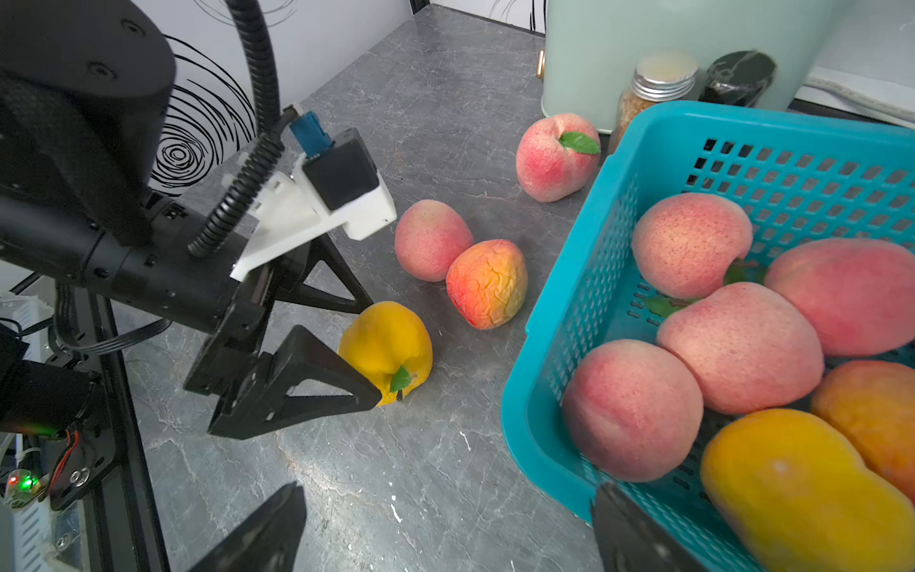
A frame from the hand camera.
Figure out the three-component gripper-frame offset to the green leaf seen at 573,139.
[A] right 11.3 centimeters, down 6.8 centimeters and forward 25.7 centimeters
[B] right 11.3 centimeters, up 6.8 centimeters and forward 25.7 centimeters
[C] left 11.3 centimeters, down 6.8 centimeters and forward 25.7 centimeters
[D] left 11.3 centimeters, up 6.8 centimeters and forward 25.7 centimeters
B
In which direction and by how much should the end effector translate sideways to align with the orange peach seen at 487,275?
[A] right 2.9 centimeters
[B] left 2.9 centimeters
A
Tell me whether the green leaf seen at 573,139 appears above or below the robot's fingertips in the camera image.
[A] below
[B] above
B
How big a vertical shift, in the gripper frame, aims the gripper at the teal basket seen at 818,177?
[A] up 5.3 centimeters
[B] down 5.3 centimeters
A
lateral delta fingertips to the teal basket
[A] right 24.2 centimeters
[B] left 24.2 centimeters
A
